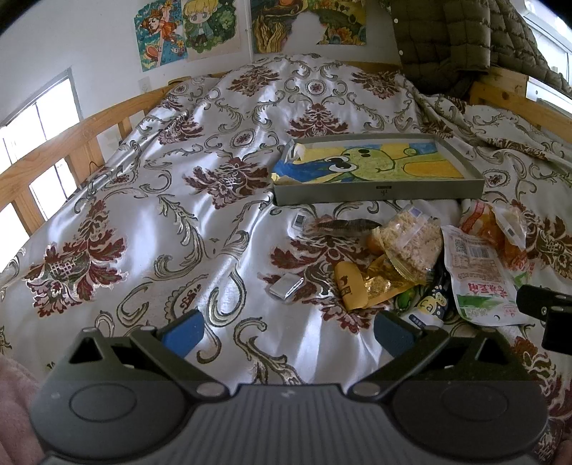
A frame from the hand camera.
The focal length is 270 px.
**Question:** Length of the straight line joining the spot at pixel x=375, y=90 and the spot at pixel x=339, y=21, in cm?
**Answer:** 58.8

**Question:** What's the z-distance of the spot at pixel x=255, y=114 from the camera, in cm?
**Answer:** 62.6

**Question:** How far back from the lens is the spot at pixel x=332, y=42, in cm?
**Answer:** 94.3

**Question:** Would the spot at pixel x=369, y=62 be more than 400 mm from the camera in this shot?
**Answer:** yep

